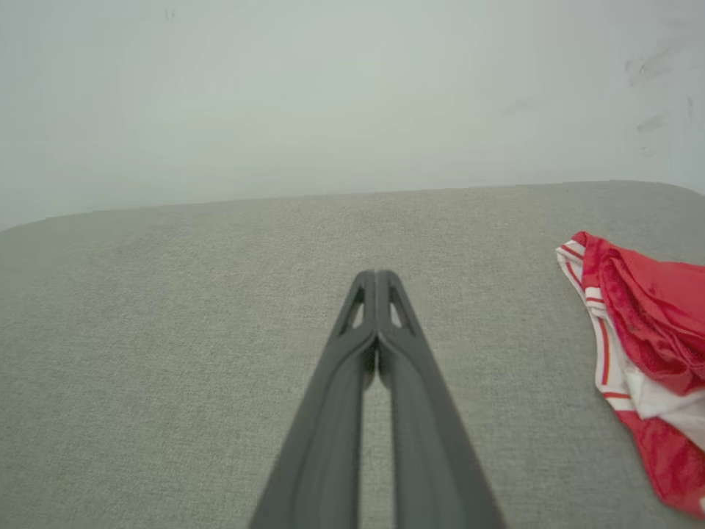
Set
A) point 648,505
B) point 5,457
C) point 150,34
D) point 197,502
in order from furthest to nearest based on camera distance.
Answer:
point 150,34
point 5,457
point 197,502
point 648,505

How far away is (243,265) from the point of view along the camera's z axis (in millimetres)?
392

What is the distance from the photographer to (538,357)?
0.813 feet

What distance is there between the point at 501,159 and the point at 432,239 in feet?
1.078

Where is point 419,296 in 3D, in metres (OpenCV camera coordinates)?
(0.058, 0.028, 0.310)

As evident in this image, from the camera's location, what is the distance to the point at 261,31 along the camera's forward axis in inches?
22.39

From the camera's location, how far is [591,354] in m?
0.244

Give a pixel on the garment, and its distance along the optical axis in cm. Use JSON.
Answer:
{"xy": [697, 331], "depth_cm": 19.6}

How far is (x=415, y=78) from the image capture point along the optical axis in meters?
0.564

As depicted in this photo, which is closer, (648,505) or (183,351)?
(648,505)

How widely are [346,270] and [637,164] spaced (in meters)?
0.559

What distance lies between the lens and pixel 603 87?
519 millimetres

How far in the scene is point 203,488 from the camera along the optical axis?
0.221 meters

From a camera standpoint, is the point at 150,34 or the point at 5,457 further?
the point at 150,34

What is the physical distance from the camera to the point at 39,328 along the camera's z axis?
35.9cm

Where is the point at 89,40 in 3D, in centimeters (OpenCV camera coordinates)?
(-45.4, -38.7, 62.5)

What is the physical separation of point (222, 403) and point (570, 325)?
26.3 cm

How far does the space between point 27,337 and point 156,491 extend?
23.7 cm
